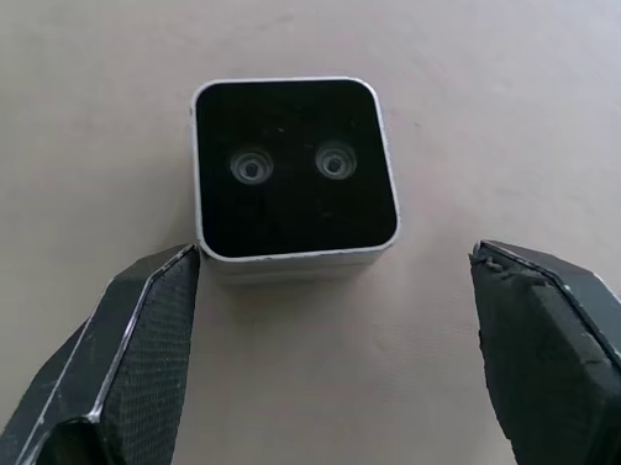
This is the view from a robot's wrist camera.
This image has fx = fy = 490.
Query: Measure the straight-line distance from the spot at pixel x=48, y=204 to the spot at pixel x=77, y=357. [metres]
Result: around 0.058 metres
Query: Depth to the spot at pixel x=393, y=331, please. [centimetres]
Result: around 11.0 centimetres
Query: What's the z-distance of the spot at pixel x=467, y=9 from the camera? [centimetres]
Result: around 15.2 centimetres
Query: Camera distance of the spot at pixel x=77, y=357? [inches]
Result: around 2.5 inches
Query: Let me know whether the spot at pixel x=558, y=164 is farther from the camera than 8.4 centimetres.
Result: yes
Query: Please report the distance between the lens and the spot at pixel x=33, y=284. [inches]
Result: around 4.0 inches
